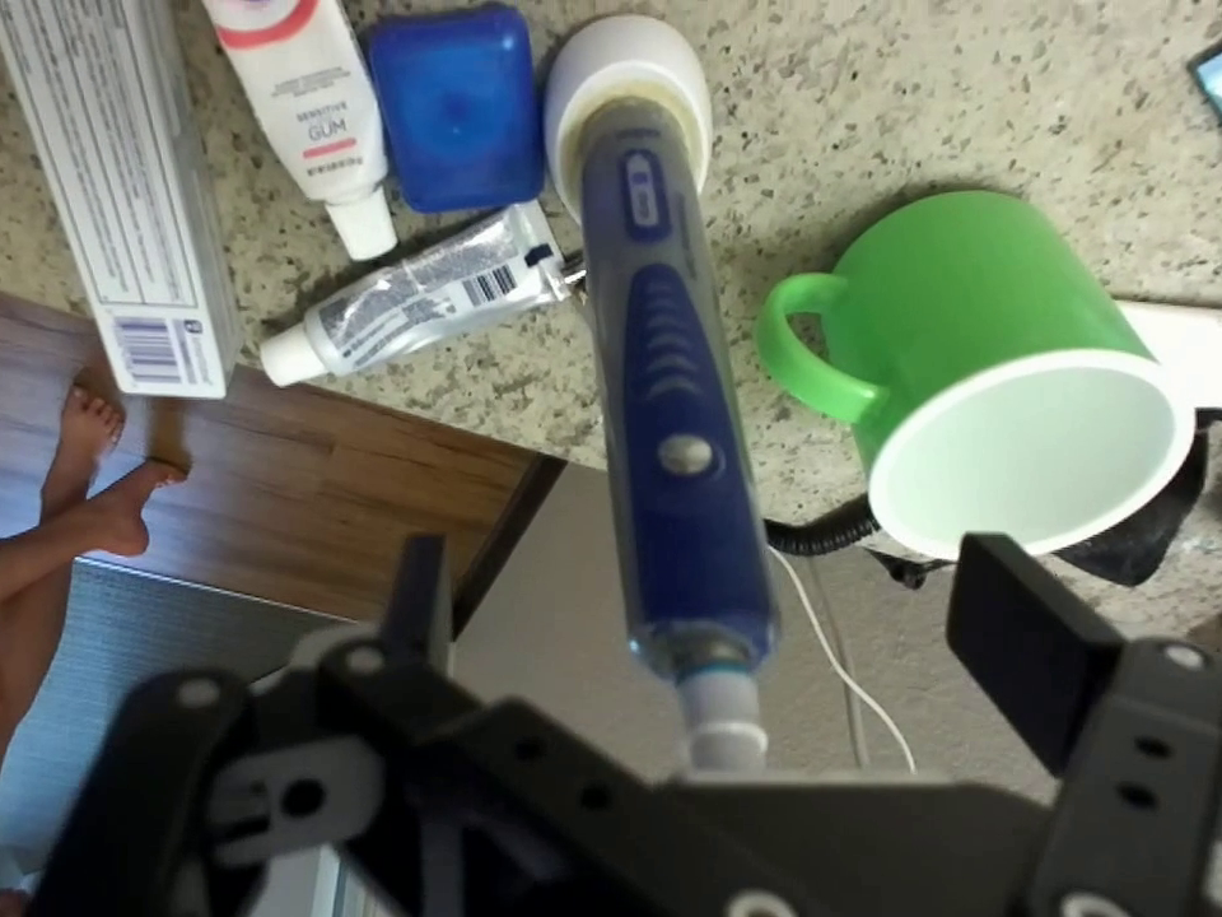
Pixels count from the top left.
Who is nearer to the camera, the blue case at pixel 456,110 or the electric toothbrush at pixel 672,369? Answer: the electric toothbrush
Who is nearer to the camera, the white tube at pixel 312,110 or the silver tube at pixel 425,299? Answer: the white tube
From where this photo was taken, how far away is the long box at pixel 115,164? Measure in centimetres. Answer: 24.4 centimetres
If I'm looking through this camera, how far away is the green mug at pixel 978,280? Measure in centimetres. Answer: 24.2 centimetres
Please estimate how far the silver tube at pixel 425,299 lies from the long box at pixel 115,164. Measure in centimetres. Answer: 9.6 centimetres
